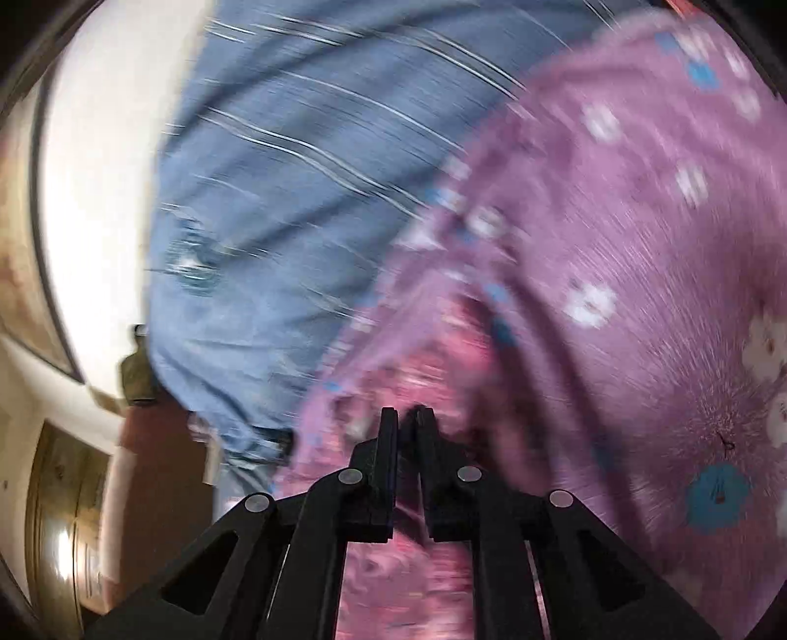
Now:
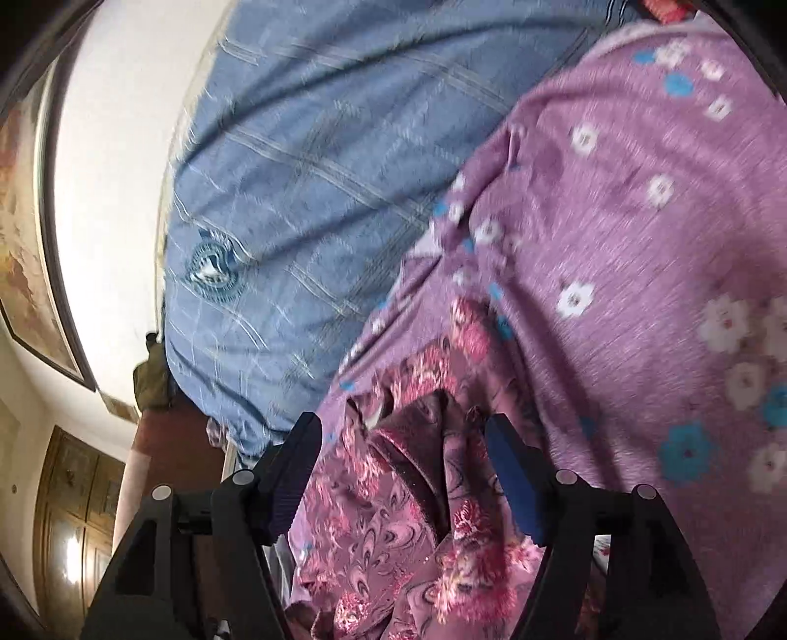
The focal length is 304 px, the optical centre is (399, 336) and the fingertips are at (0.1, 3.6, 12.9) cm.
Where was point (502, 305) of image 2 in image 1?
[505, 309]
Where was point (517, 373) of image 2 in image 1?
[520, 389]
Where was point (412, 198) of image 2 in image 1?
[405, 186]
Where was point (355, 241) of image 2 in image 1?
[342, 231]
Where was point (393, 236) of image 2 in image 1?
[384, 226]
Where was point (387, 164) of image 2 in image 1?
[378, 148]
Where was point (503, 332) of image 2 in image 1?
[503, 338]
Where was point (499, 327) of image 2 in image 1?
[499, 332]
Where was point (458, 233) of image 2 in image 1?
[458, 226]
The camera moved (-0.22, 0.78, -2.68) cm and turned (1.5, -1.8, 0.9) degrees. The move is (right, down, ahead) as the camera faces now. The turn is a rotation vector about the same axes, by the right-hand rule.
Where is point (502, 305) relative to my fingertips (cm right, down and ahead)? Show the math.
In image 1: (505, 309)
Lens distortion: small
Without the rotation = (505, 309) rotated by (-1.5, 1.8, -0.9) degrees = (515, 315)
Parallax in x = 515 - 502 = 13 px
Pixels from centre = 515 - 399 = 116 px
Depth = (focal length * move right - pixels from centre * move ahead) / parallax = (304 * (-0.22) - 116 * (-2.68)) / 13 = (-66.88 - (-310.88)) / 13 = 244 / 13 = 18.8 cm
Right of the camera: about 6.7 cm
Down from the camera: about -2.0 cm
From the fingertips = (right, down, depth) - fingertips = (6.7, -2.0, 18.8) - (0.1, 3.6, 12.9) = (6.6, -5.6, 5.9) cm
Would the fingertips close on that exact spot? no
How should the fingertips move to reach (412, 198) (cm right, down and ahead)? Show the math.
In image 1: (405, 186)
Lens distortion: small
Without the rotation = (405, 186) rotated by (-1.5, 1.8, -0.9) degrees = (412, 195)
Parallax in y = 195 - 198 = -3 px, too small to triangulate
Estimated depth: about 29.1 cm
Right of the camera: about 1.4 cm
Down from the camera: about -14.3 cm
From the fingertips = (right, down, depth) - fingertips = (1.4, -14.3, 29.1) - (0.1, 3.6, 12.9) = (1.3, -17.9, 16.2) cm
Would the fingertips close on that exact spot? no
